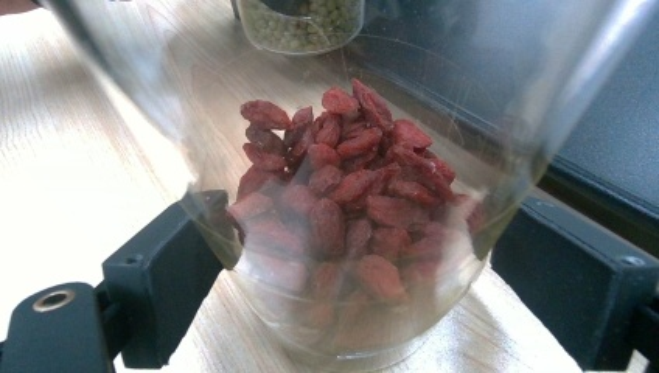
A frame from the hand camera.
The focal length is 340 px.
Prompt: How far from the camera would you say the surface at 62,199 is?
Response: 0.146 m

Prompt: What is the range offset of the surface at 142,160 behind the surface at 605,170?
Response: 0.038 m

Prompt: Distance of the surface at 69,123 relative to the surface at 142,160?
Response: 0.060 m

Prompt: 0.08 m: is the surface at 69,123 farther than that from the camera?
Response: yes

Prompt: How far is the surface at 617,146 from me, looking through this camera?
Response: 0.129 m

